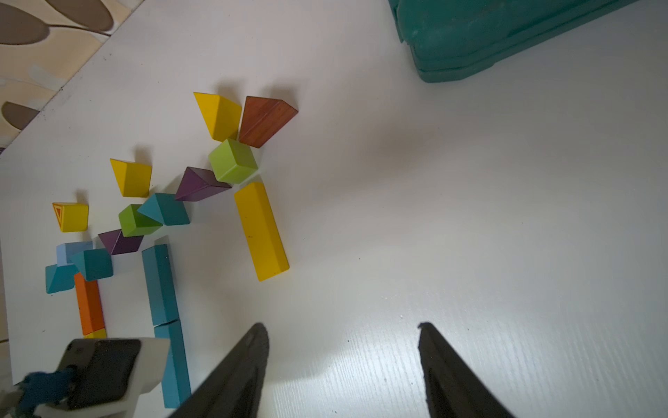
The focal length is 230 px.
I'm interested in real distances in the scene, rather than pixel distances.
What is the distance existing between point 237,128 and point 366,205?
0.173 meters

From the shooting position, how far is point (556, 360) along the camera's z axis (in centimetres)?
16.1

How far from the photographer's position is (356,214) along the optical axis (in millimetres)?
212

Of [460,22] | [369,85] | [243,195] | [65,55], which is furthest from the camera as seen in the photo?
[65,55]

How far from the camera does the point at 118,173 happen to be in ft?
0.994

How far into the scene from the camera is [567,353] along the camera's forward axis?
0.520 ft

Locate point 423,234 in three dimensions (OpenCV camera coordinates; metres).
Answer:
(0.070, 0.022, 0.192)

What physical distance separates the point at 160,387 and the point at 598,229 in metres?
0.477

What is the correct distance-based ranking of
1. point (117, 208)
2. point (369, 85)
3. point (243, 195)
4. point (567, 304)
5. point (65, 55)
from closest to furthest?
point (567, 304) < point (369, 85) < point (243, 195) < point (117, 208) < point (65, 55)

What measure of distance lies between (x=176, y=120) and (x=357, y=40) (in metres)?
0.247

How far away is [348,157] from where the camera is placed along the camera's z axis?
0.710ft

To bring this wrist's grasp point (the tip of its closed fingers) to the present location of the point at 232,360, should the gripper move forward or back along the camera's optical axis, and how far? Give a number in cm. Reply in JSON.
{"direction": "back", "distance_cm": 2.1}

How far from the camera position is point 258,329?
0.089m

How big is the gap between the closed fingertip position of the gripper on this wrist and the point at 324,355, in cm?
15.2

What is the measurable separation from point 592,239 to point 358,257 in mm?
162

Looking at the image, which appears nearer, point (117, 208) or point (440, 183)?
point (440, 183)

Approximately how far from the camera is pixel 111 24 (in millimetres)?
376

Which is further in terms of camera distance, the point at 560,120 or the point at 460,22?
the point at 560,120

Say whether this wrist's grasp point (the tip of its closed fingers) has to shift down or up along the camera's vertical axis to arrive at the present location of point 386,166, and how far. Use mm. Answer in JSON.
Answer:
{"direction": "up", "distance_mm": 82}

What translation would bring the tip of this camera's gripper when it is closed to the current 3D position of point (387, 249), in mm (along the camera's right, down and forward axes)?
(42, -14, 107)

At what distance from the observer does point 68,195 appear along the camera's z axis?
396 mm

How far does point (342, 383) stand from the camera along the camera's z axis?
215 mm

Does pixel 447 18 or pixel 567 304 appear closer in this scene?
pixel 447 18

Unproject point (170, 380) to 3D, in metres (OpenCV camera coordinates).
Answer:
(-0.202, 0.196, 0.280)

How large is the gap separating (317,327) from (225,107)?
0.231 m

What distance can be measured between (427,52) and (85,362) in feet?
0.919

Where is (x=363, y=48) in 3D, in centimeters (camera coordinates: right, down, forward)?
(2.3, -13.2, 21.2)
